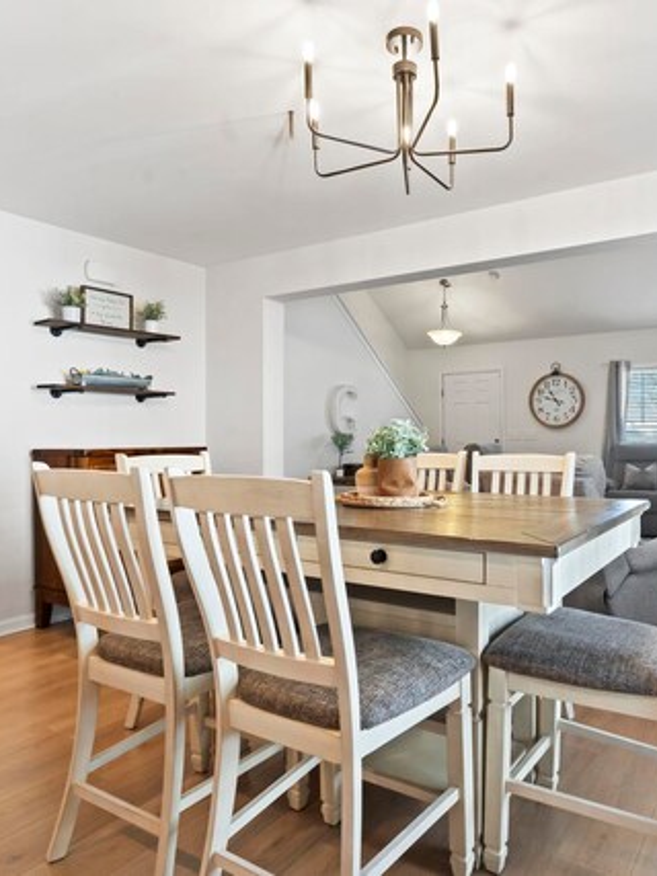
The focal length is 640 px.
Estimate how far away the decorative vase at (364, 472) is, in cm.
216.4
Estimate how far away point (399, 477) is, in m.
2.080
